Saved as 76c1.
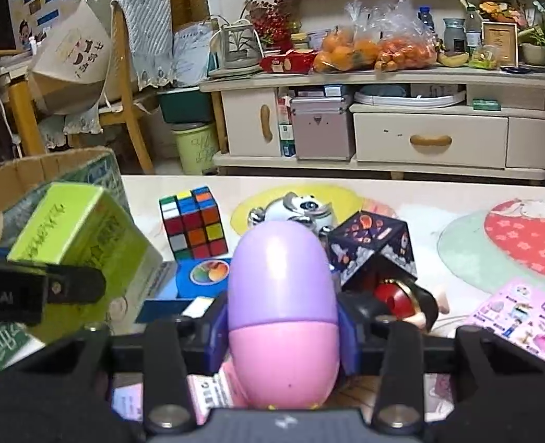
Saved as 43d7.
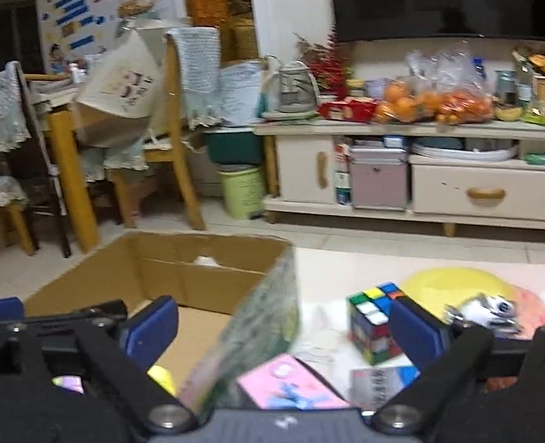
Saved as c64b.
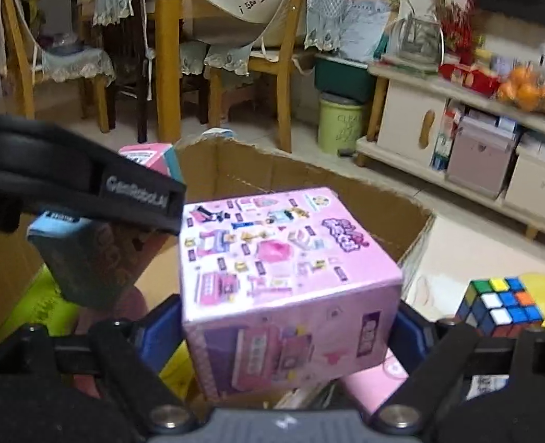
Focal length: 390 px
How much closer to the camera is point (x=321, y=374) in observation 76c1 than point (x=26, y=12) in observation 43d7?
110.7 in
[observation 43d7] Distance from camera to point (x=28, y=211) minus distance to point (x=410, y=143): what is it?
14.2 in
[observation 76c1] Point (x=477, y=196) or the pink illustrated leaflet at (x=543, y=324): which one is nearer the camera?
the pink illustrated leaflet at (x=543, y=324)
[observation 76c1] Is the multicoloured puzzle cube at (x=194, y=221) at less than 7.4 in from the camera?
no
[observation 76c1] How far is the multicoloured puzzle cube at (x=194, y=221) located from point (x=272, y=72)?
45.7 in
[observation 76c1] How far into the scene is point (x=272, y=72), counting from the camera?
52.9 in
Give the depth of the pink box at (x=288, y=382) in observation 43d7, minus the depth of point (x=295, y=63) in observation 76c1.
-39.9 in
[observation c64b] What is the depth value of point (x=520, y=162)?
39.9 in
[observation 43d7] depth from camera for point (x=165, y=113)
56.6 in
